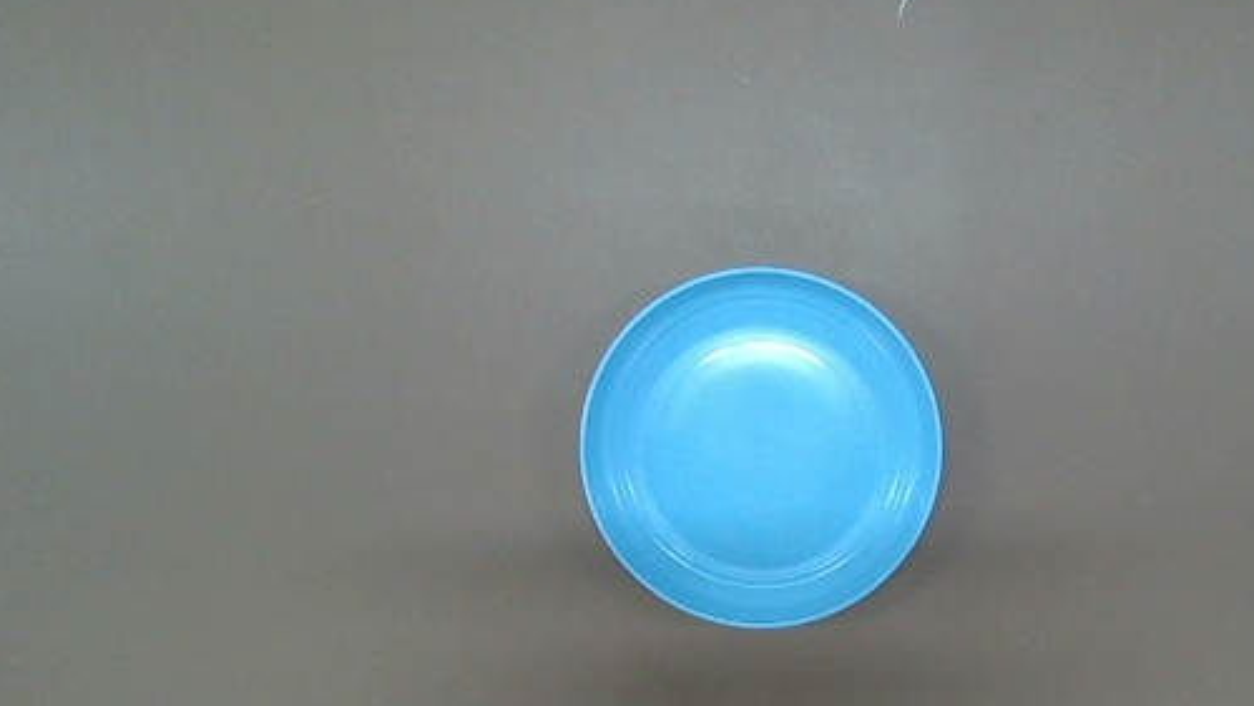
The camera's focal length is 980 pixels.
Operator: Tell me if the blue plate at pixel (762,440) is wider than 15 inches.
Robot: no
